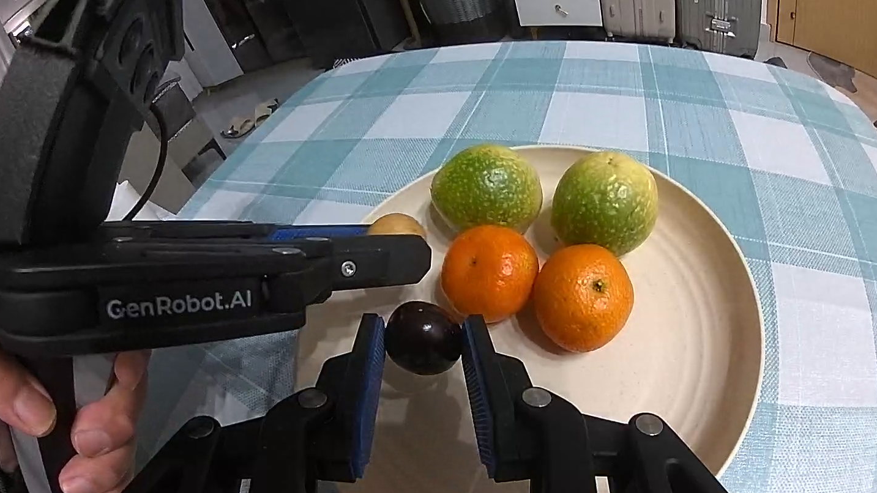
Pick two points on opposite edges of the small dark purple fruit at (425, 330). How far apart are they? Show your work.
True span: about 2.3 cm
Edge pixels: (414, 373), (433, 304)
Span in pixels = sqrt((433 - 414)^2 + (373 - 304)^2) = 72 px
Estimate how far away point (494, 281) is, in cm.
13.9
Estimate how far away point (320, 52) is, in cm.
211.6
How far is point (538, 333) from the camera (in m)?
0.152
